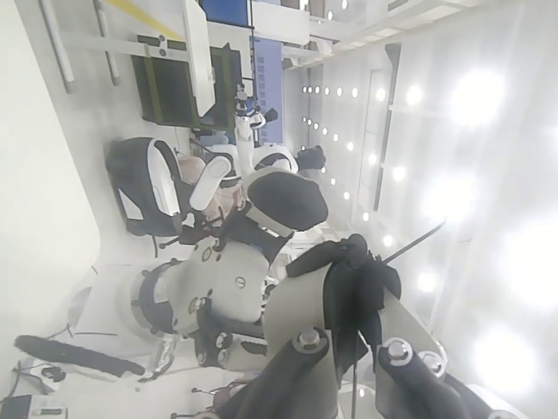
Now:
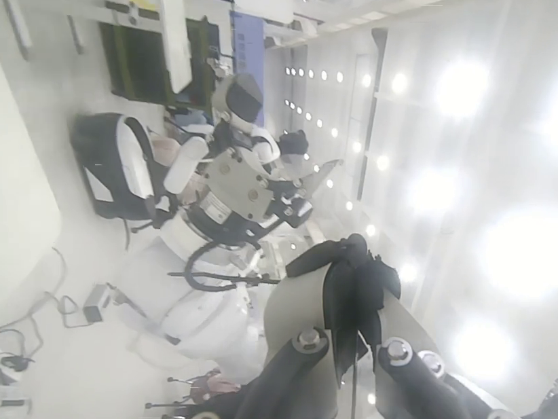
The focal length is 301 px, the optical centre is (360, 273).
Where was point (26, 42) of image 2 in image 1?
[68, 77]
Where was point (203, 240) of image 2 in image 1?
moved
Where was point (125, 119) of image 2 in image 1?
[154, 143]
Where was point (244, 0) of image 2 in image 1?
[263, 25]
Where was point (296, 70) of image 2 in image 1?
[312, 89]
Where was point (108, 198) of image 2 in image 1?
[139, 217]
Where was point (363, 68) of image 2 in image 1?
[377, 82]
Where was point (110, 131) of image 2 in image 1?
[141, 154]
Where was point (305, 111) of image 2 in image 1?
[322, 126]
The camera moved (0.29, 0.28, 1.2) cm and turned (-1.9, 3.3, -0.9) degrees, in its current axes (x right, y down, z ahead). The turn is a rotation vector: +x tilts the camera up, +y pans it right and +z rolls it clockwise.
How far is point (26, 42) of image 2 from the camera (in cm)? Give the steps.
In image 1: (68, 77)
Lens distortion: small
Without the rotation = (68, 77) rotated by (1.9, -3.3, 0.9) degrees = (28, 45)
Disparity in y = 45 - 42 = 3 px, too small to triangulate
Depth by eye: about 143.4 cm
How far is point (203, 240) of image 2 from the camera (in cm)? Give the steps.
In image 1: it moved, so can't triangulate
Depth by eye: about 30.9 cm
